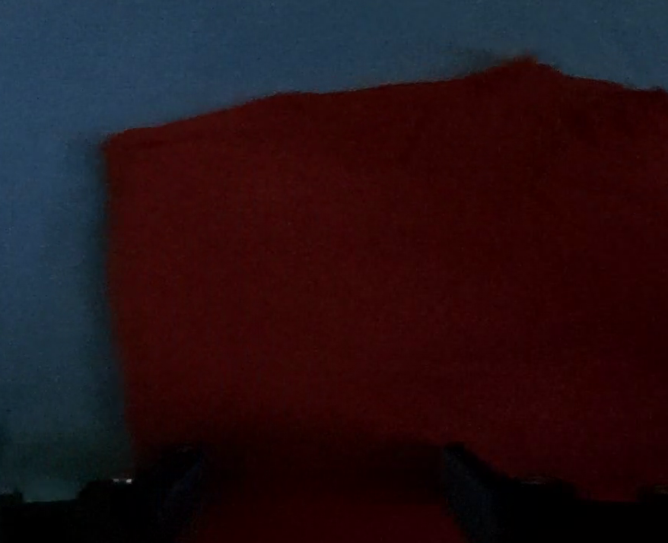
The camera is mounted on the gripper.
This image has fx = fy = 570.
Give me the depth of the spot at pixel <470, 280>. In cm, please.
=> 19.2 centimeters
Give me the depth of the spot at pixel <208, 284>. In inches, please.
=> 7.0 inches
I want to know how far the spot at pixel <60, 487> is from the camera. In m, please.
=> 0.136 meters
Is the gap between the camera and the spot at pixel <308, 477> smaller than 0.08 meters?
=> no
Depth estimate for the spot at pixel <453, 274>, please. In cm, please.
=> 19.2 centimeters
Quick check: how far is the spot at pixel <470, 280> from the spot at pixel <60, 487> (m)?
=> 0.146 meters
